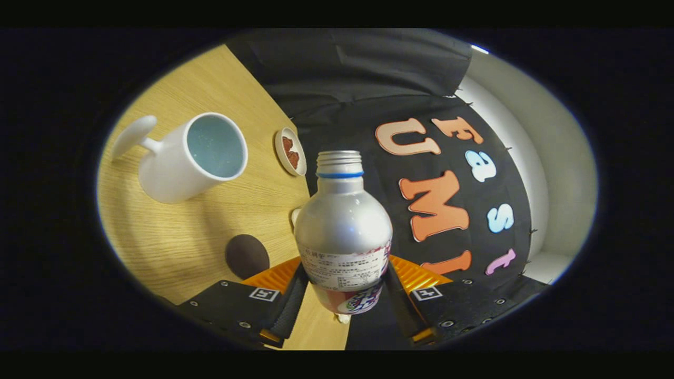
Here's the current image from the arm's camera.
Question: The bottle at <343, 224> less wide than 4 cm?
a) No
b) Yes
Answer: a)

Question: how far away is the bottle at <343, 224> from the dark round coaster at <246, 257>
a) 10.9 cm
b) 23.1 cm
c) 48.8 cm
d) 103.1 cm
Answer: b)

